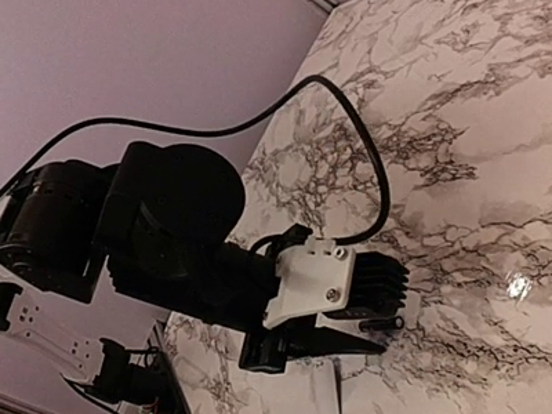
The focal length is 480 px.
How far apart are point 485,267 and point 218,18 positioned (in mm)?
746

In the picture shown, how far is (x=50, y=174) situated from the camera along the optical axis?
280 mm

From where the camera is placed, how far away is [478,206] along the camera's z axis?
0.337 m

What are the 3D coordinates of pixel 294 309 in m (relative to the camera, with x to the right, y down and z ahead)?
(0.011, 0.062, 0.284)

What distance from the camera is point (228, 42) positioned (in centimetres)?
88.6

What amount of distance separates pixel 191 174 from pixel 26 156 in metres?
0.674

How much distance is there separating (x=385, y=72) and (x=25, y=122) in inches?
24.35

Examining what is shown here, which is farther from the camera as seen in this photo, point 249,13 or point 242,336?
point 249,13

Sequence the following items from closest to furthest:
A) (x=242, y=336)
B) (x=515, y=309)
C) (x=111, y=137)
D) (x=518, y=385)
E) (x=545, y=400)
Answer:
(x=545, y=400) → (x=518, y=385) → (x=515, y=309) → (x=242, y=336) → (x=111, y=137)

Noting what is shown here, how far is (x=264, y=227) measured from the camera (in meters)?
0.663

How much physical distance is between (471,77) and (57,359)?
0.581 meters

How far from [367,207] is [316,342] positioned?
19.6cm

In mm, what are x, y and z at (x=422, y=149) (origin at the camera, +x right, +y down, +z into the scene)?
(137, -54, 429)

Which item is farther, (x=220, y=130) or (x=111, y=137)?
(x=220, y=130)

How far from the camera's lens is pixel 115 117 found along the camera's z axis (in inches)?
31.91

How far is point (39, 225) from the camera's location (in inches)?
10.18

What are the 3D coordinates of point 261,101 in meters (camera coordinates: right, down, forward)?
(-0.029, -0.207, 0.918)

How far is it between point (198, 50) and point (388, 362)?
71.0 cm

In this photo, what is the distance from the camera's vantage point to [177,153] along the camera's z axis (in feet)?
0.797

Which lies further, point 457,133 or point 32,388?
point 32,388

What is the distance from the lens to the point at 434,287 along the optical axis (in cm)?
33.8

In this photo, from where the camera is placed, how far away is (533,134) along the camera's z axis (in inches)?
12.43

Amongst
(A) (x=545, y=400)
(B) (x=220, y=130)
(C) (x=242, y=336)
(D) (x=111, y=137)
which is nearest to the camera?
(A) (x=545, y=400)
